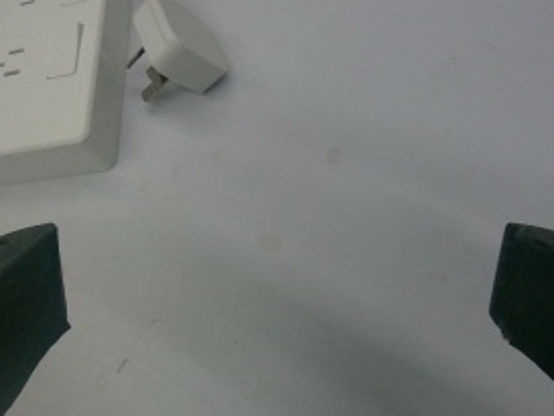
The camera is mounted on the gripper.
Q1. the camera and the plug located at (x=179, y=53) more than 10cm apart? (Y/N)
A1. Y

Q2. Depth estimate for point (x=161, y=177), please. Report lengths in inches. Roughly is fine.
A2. 7in

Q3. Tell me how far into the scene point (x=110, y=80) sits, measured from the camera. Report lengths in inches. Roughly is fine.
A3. 8in

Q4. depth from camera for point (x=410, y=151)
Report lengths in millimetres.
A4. 173mm

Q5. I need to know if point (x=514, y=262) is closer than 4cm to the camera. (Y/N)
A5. N

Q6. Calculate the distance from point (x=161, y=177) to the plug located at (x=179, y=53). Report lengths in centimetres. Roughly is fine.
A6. 5cm

